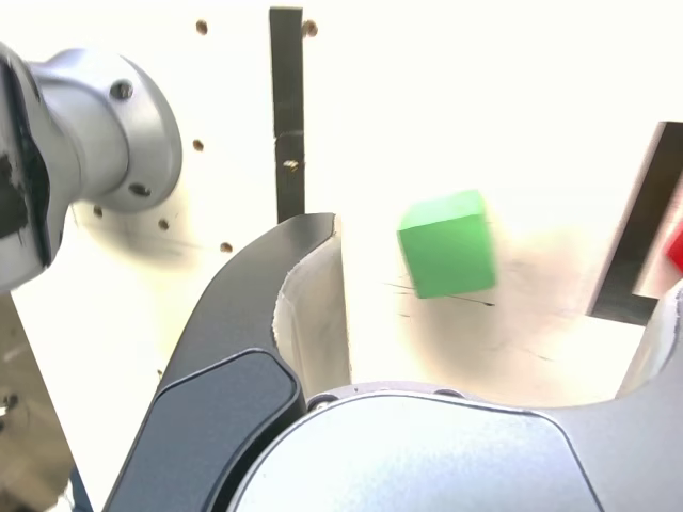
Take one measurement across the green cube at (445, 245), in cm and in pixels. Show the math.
Actual size: about 4.2 cm
Edge pixels: (403, 254), (490, 236)
Size in the image = sqrt((490 - 403)^2 + (254 - 236)^2) = 89 px
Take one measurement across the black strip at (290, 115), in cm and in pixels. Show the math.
Actual size: about 1.8 cm
Edge pixels: (273, 115), (303, 115)
Size in the image = 303 - 273 = 30 px
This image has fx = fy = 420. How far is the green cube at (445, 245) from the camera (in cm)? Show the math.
Distance from the camera = focal length * actual size / size in the image = 420 * 4.2 / 89 = 19.8 cm
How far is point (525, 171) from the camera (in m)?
0.211
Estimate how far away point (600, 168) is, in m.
0.200
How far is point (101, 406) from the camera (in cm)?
43.1
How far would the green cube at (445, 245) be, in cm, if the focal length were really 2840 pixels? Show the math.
Distance from the camera = focal length * actual size / size in the image = 2840 * 4.2 / 89 = 134.0 cm
